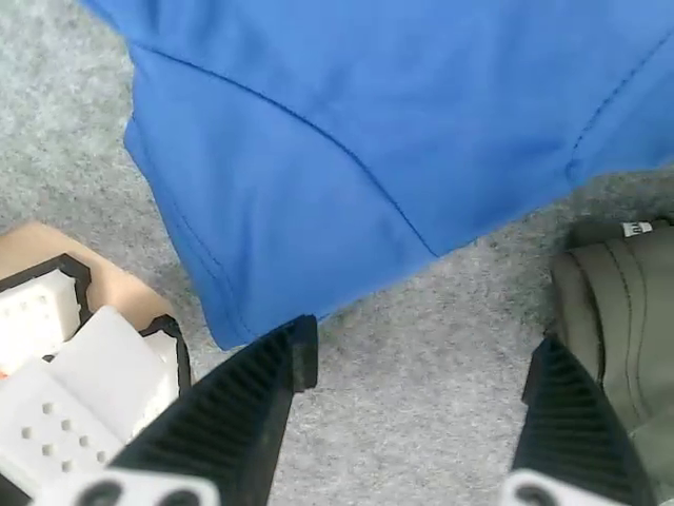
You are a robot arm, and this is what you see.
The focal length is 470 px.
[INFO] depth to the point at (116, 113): 19.2 cm
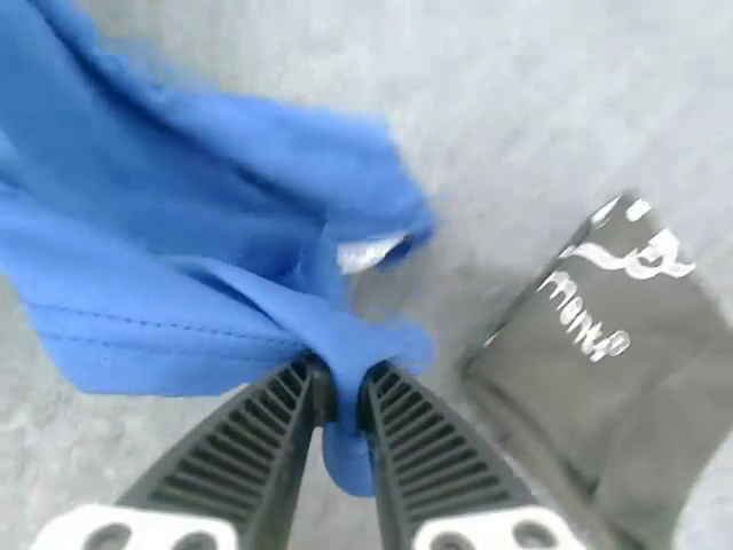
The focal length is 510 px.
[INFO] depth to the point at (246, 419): 10.0 cm
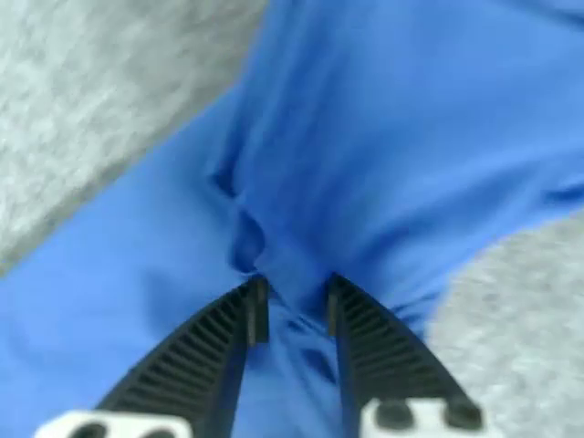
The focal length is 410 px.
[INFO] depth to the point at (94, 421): 7.1 cm
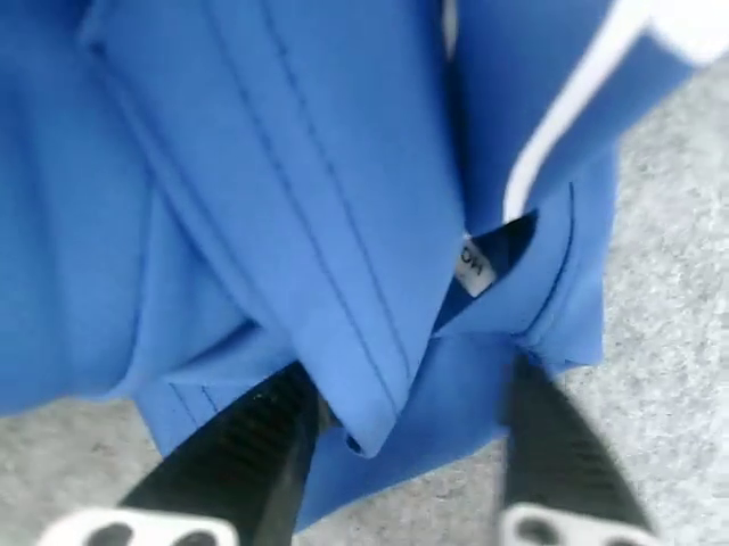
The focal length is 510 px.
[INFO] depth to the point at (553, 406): 10.5 cm
